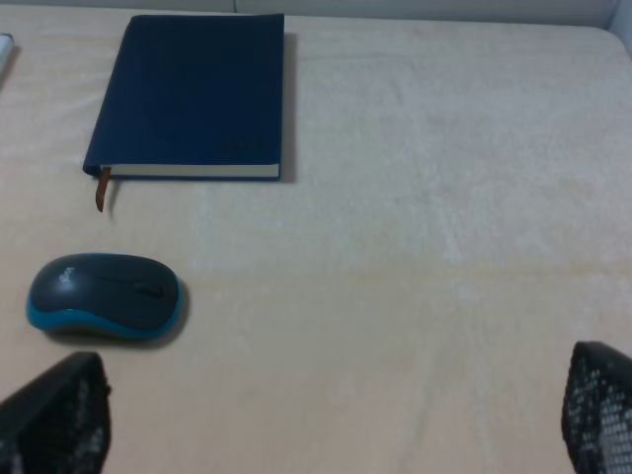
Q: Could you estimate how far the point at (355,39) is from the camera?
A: It's about 62.2 centimeters away.
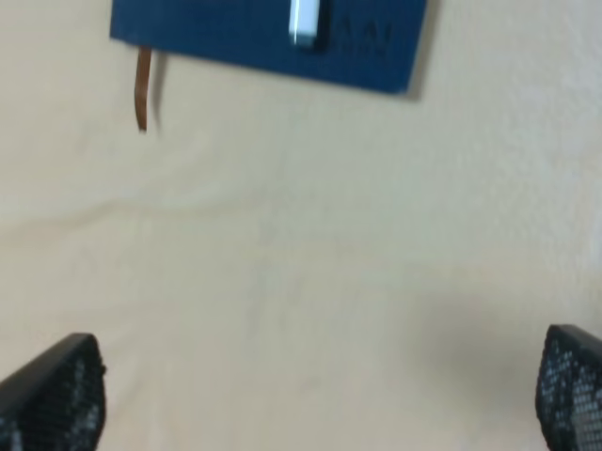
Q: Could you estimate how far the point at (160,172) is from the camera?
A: It's about 32.6 centimeters away.
